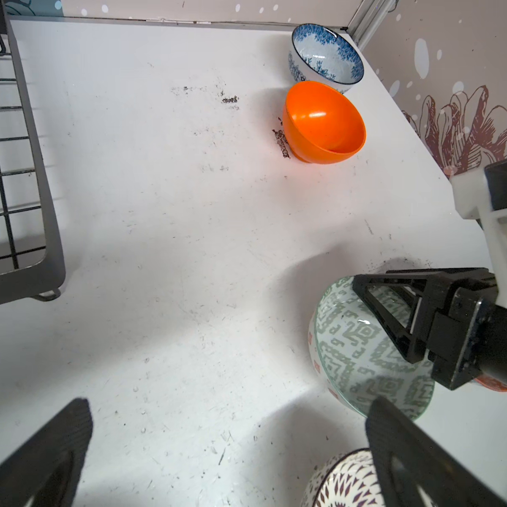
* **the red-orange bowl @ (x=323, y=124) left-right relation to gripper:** right
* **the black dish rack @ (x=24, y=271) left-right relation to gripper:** left
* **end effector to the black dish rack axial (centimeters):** 9.3
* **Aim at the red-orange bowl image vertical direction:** up
